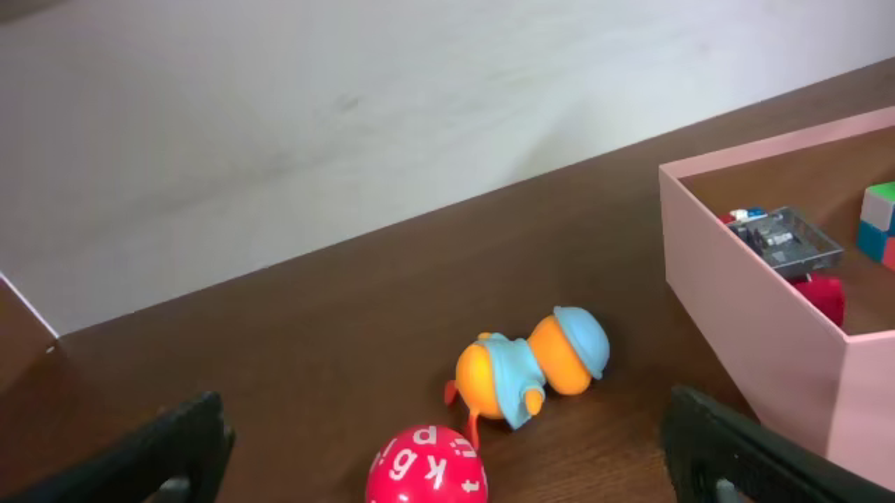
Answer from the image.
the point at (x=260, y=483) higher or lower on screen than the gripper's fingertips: lower
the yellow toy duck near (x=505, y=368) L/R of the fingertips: right
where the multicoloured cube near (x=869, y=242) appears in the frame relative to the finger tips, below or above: above
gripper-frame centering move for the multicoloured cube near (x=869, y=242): 29.9 cm right, then 6.2 cm down
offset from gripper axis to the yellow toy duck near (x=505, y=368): 3.6 cm right, then 11.8 cm down
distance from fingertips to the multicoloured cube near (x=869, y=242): 37.7 cm
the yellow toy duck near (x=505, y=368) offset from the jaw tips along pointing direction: 15.3 cm
